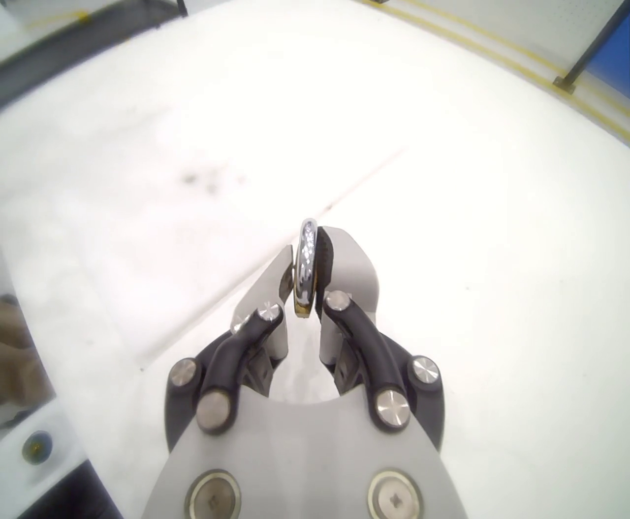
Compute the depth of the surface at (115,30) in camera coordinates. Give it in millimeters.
About 745 millimetres.

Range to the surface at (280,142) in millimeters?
About 241 millimetres.

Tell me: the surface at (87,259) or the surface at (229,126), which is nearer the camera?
The surface at (87,259).

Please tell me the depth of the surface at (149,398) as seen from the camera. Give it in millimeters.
About 151 millimetres.

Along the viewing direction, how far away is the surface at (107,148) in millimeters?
About 238 millimetres.

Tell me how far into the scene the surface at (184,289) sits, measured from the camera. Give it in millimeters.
About 179 millimetres.

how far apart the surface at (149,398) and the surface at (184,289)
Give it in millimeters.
About 74 millimetres.

